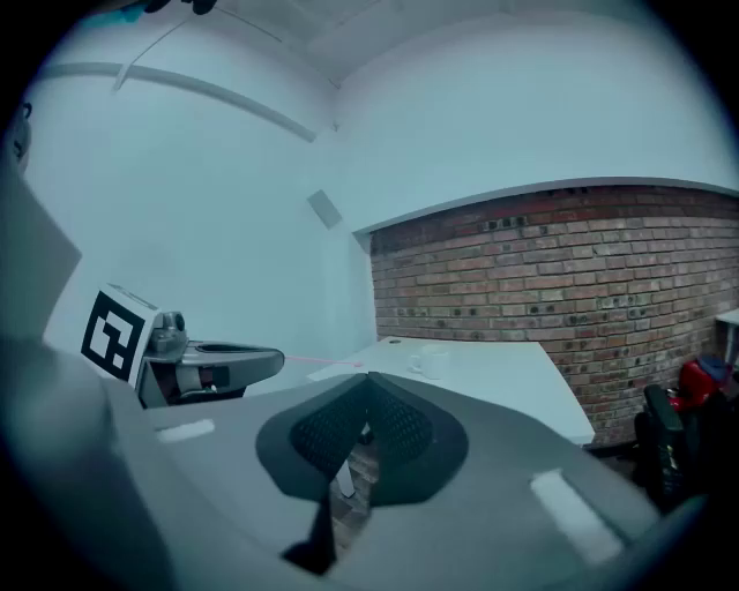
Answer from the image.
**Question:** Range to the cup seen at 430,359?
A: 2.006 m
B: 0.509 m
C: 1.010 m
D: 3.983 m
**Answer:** B: 0.509 m

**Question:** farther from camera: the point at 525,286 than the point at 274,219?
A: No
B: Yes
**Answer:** A: No

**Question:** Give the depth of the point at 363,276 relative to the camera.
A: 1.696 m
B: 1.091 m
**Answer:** B: 1.091 m

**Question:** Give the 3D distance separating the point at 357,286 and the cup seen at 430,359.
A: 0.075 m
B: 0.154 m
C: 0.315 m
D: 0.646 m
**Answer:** D: 0.646 m

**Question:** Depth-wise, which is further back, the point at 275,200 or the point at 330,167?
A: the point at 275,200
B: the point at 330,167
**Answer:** B: the point at 330,167

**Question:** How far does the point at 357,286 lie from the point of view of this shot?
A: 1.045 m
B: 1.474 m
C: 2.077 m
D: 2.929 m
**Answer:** A: 1.045 m

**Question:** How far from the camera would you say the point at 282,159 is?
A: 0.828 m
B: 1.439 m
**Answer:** A: 0.828 m

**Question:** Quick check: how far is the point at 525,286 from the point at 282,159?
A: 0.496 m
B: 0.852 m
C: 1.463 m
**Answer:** C: 1.463 m

